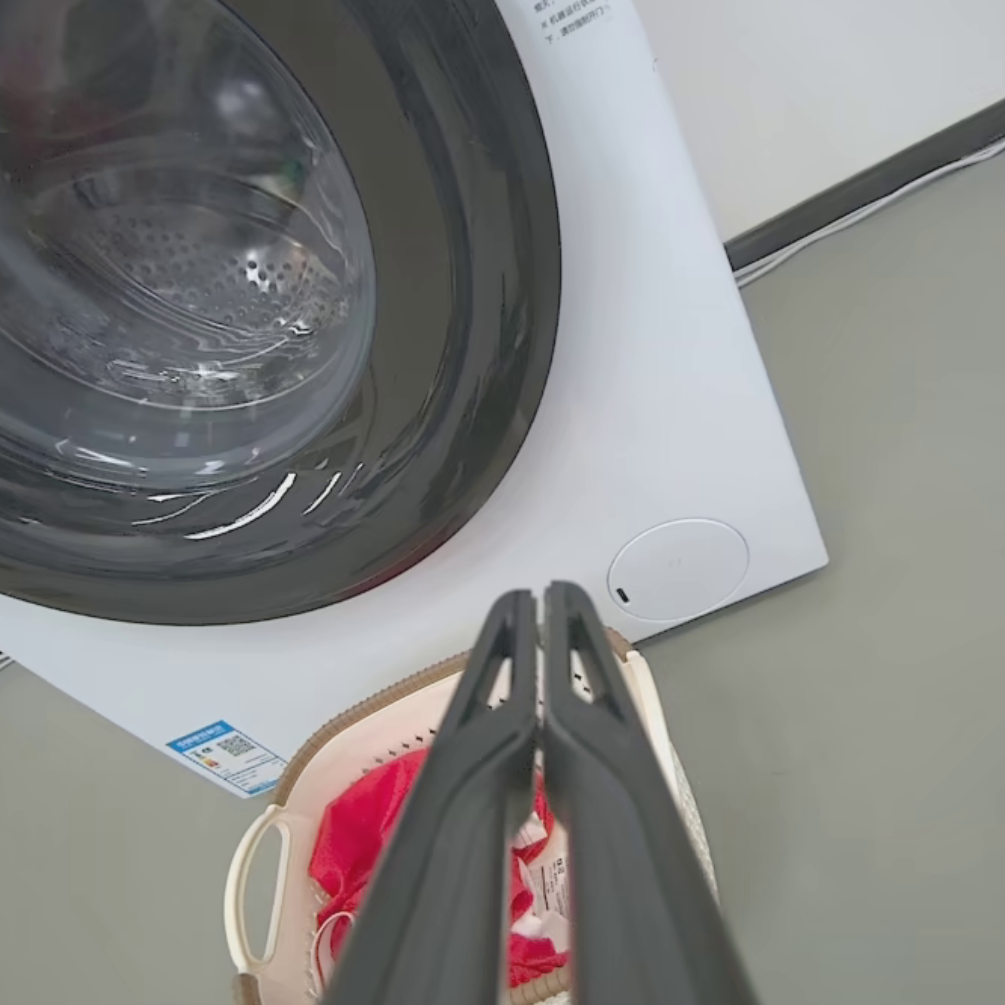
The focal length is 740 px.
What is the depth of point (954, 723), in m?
0.519
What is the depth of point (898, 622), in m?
0.592
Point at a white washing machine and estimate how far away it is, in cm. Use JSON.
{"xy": [157, 326], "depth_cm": 47.9}
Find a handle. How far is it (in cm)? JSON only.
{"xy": [237, 900], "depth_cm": 49.9}
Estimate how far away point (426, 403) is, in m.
0.470
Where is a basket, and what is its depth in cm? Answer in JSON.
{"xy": [391, 722], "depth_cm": 59.1}
